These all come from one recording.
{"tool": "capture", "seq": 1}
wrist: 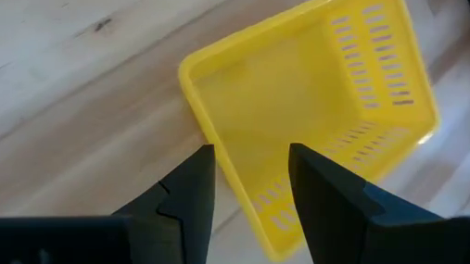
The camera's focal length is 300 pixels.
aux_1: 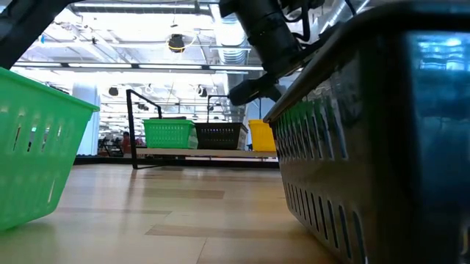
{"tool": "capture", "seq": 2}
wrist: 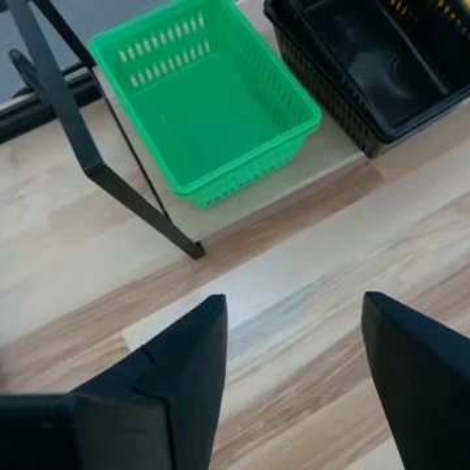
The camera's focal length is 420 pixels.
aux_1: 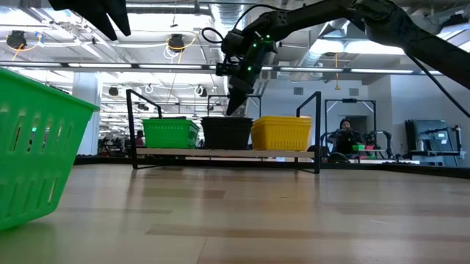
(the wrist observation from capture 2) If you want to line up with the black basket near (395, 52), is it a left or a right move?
right

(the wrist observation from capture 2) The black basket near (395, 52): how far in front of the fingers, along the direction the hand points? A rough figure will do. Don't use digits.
thirty-one centimetres

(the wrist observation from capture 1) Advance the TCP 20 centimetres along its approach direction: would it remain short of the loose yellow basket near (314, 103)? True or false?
false

